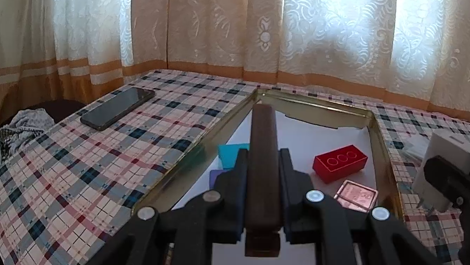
Prompt: What's the range from the camera to the gold-rimmed tray in inches?
Response: about 9.4 inches

Prompt: 1 inch: is the long dark brown wooden bar wider than that?
Response: no

Prompt: Which one is more distant from the lens: the red brick or the black phone?
Response: the black phone

